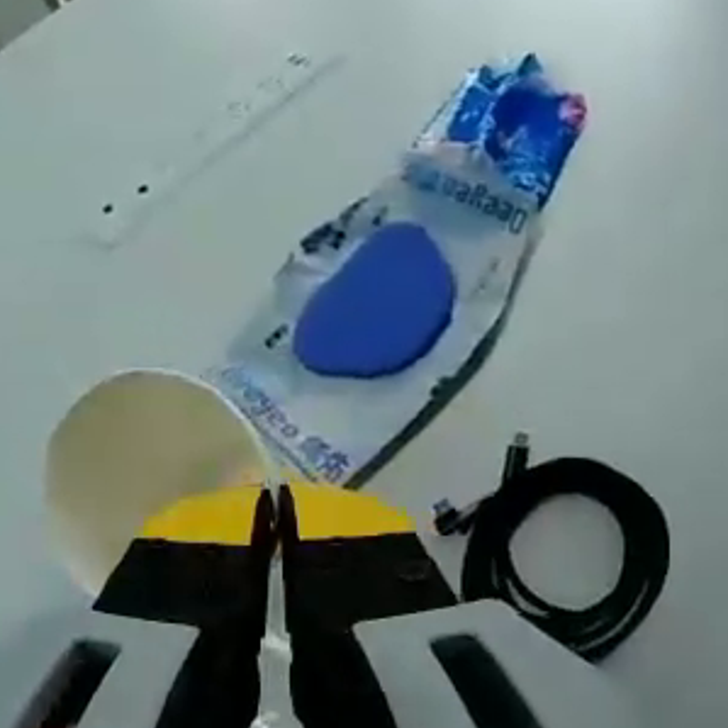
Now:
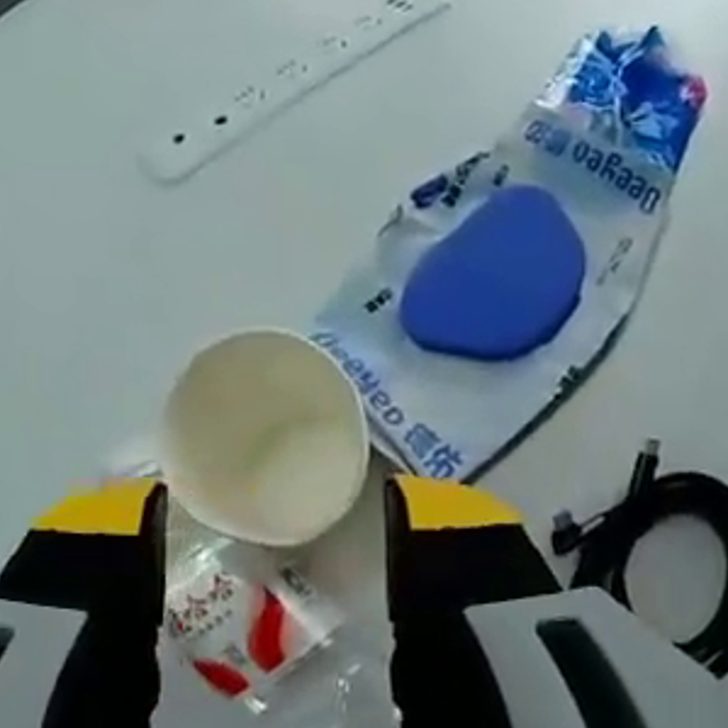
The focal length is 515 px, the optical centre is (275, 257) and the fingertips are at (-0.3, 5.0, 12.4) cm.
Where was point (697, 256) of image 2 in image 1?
[573, 262]
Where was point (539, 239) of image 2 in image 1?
[411, 270]
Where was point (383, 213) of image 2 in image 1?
[279, 259]
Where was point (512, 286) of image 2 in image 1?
[388, 312]
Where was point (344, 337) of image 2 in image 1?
[247, 369]
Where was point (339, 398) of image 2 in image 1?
[226, 418]
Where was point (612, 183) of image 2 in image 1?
[480, 211]
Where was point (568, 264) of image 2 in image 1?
[438, 288]
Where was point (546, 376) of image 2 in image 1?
[421, 386]
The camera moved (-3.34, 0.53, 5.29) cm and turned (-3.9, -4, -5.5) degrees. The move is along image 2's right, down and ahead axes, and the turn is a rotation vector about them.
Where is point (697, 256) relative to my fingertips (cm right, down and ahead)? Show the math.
Match in image 1: (573, 262)
Lens distortion: too large to triangulate
Depth by eye ≈ 22.1 cm
Right of the camera ≈ 24.1 cm
Down from the camera ≈ 0.0 cm
From the fingertips = (right, down, depth) - fingertips = (24.1, 0.0, 22.1) - (-0.3, 5.0, 12.4) = (24.4, -5.0, 9.7) cm
Between the fingers? no
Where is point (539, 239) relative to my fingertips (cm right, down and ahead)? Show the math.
Match in image 1: (411, 270)
Lens distortion: too large to triangulate
Depth by eye ≈ 24.2 cm
Right of the camera ≈ 13.6 cm
Down from the camera ≈ -0.9 cm
From the fingertips = (right, down, depth) - fingertips = (13.6, -0.9, 24.2) - (-0.3, 5.0, 12.4) = (13.9, -5.9, 11.8) cm
Between the fingers? no
